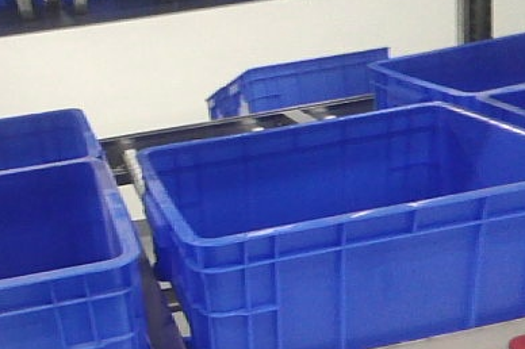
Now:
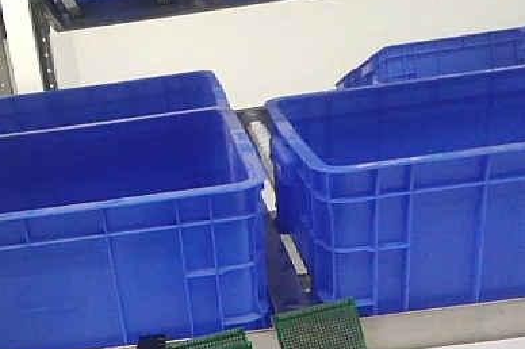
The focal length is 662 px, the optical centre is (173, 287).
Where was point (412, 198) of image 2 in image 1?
[278, 265]
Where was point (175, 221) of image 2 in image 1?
[51, 300]
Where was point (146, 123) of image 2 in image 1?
[17, 177]
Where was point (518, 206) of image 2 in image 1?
[373, 265]
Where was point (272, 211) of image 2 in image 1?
[151, 258]
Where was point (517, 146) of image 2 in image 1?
[368, 213]
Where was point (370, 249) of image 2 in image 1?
[243, 313]
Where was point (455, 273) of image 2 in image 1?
[322, 328]
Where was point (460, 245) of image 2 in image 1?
[325, 302]
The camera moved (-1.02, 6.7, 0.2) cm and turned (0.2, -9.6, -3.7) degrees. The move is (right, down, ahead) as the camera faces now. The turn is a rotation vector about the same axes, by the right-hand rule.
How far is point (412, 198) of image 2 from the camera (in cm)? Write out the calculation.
Same point in image 1: (278, 265)
Lens distortion: small
Corrected for the turn = (278, 265) rotated by (-0.2, 9.6, 3.7) degrees = (397, 277)
Disparity in y = 277 − 198 = 79 px
Pixels from centre = 277 − 287 = -10 px
Depth = (focal length × move down − pixels from centre × move ahead) ÷ disparity = (662 × 6.7 − (-10) × 0.2) ÷ 79 = (4435.4 − (-2)) ÷ 79 = 4437.4 ÷ 79 = 56.2 cm
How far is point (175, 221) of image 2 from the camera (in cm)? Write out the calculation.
Same point in image 1: (51, 300)
Lens distortion: small
Corrected for the turn = (51, 300) rotated by (-0.2, 9.6, 3.7) degrees = (163, 298)
Disparity in y = 298 − 221 = 77 px
Pixels from centre = 298 − 287 = 11 px
Depth = (focal length × move down − pixels from centre × move ahead) ÷ disparity = (662 × 6.7 − 11 × 0.2) ÷ 77 = (4435.4 − 2.2) ÷ 77 = 4433.2 ÷ 77 = 57.6 cm
